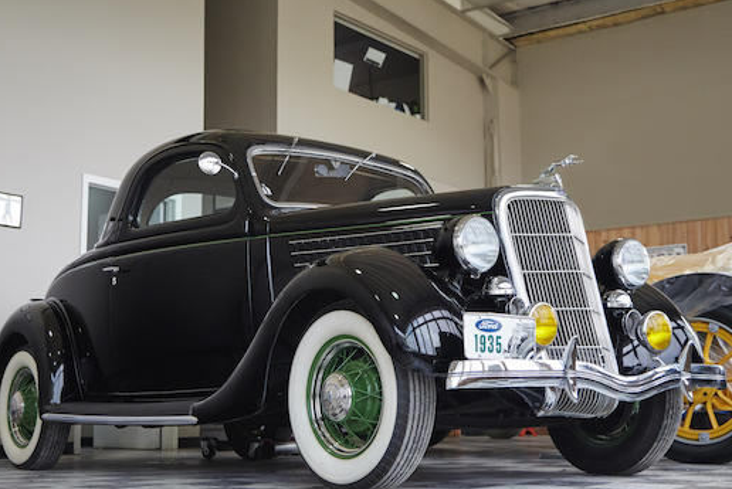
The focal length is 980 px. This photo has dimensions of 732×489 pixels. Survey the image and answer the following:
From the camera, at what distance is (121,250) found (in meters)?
4.71

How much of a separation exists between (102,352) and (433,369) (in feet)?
7.25

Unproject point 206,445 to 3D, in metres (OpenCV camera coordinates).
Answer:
(-0.89, 1.13, 5.45)

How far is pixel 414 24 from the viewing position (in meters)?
11.2

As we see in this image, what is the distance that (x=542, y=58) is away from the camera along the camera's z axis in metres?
13.2

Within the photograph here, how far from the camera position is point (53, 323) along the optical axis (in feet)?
15.6

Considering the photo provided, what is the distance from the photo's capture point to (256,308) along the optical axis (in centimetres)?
405

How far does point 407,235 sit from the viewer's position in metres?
3.68

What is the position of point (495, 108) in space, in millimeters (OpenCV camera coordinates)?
(1687, -1769, 12718)

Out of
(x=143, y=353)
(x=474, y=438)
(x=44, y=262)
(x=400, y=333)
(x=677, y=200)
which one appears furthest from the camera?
(x=677, y=200)

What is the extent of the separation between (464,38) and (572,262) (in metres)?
9.02

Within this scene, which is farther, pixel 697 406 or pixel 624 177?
pixel 624 177

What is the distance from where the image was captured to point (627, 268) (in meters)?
3.86

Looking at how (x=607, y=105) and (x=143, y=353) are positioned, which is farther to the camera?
(x=607, y=105)

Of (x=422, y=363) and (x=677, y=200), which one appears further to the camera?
(x=677, y=200)

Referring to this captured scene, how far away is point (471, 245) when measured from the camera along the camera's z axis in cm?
332

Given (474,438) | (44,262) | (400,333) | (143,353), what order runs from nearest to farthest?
(400,333) < (143,353) < (44,262) < (474,438)

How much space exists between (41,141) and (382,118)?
4.71 metres

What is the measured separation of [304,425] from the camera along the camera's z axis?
11.0 feet

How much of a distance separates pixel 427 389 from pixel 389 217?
32.8 inches

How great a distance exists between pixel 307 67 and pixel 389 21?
1696 millimetres

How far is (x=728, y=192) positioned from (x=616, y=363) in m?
8.58

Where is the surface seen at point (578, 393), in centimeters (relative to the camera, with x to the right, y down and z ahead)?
(74, 52, 340)
